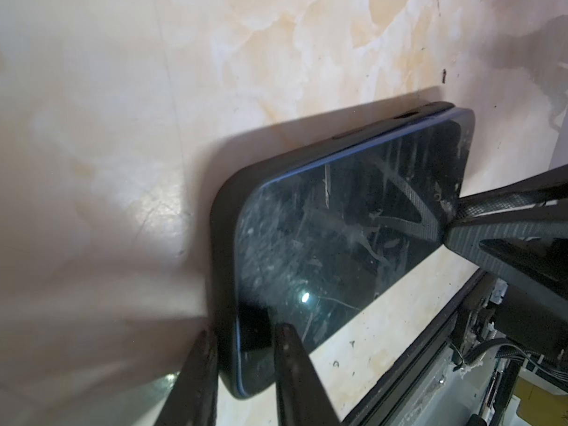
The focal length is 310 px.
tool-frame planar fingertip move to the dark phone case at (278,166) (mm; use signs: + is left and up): (-10, 50)
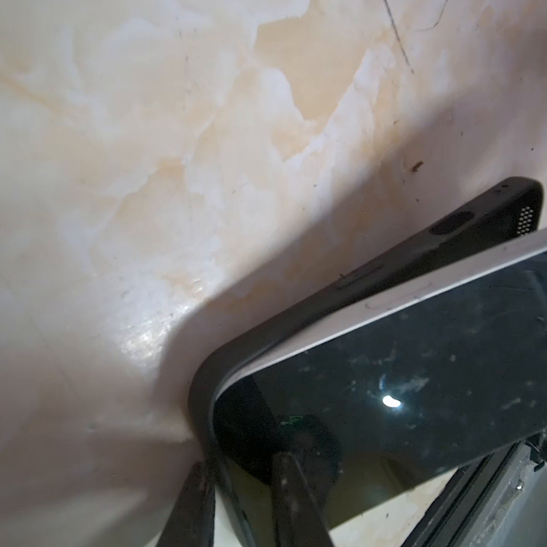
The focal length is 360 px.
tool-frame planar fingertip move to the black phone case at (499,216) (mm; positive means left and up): (-91, 50)
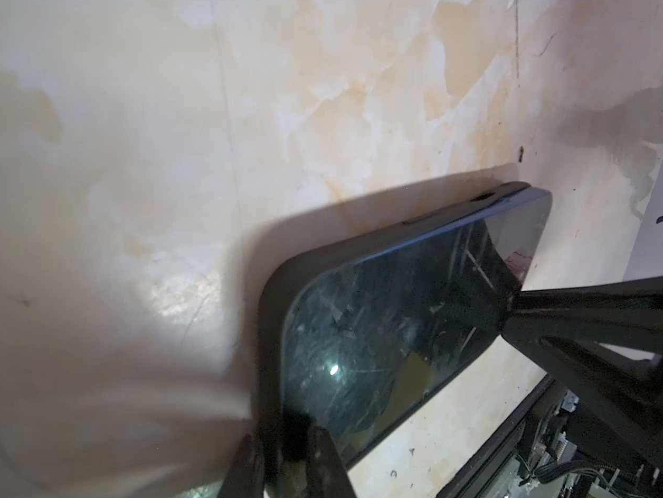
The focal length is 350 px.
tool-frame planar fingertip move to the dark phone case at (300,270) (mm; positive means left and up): (-5, 48)
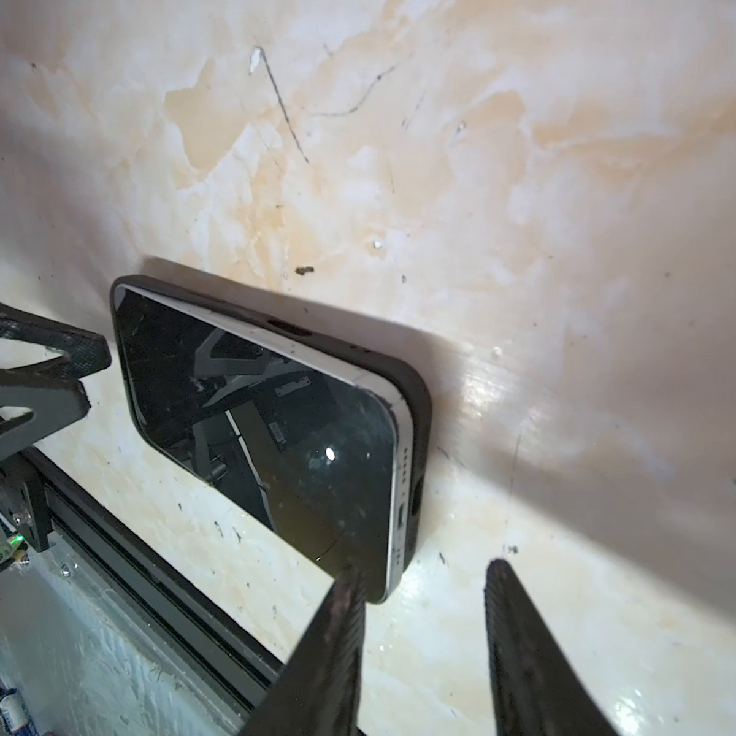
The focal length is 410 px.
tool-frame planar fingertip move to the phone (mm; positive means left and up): (37, 13)
